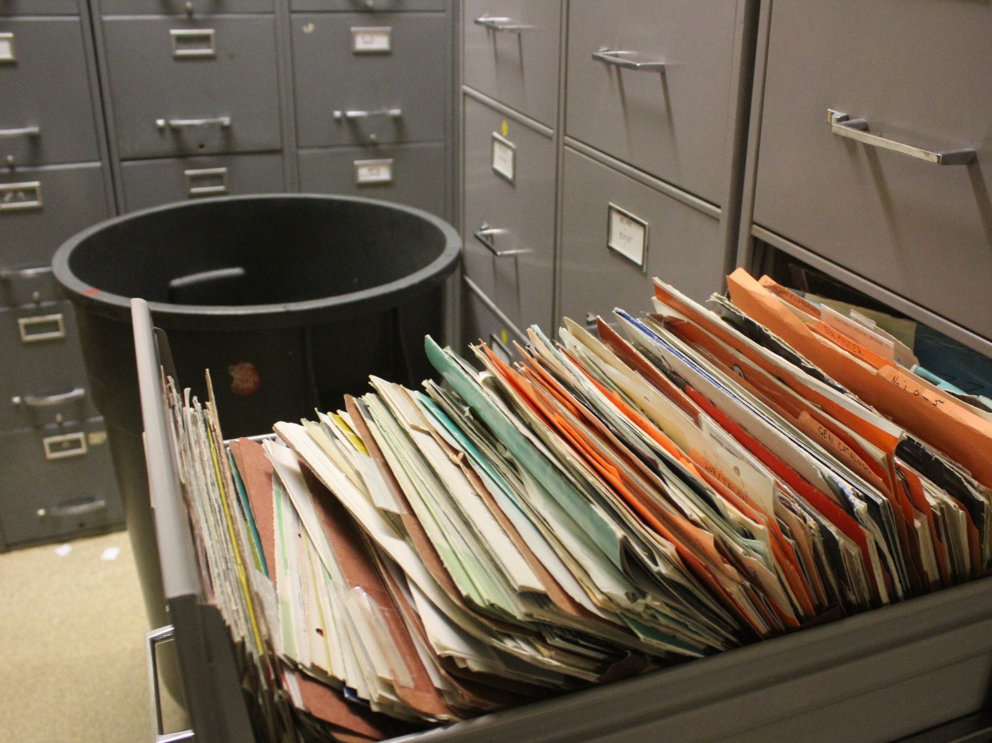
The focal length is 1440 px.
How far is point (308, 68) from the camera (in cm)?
246.0
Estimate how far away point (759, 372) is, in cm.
129.6
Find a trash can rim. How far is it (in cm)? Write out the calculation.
Location: (256, 309)
Edge pixels: (55, 273), (462, 251)
Size in pixels = sqrt((462 - 55)**2 + (273 - 251)**2) = 408 px
True size ~ 47.9 cm
Distance from the camera = focal length * true size / size in pixels = 1440 * 47.9 / 408 = 169.1 cm
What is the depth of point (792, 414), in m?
1.270
